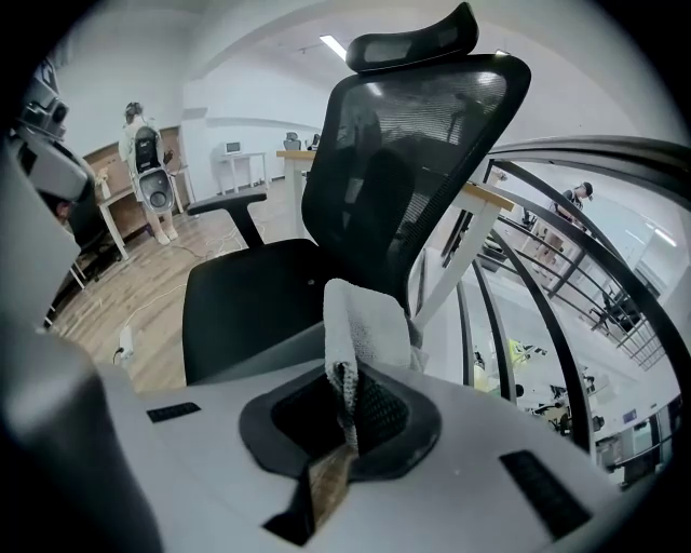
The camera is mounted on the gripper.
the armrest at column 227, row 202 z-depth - 390 mm
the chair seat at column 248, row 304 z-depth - 360 mm
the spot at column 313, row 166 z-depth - 444 mm
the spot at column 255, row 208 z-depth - 2046 mm
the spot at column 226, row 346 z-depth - 276 mm
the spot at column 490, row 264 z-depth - 1197 mm
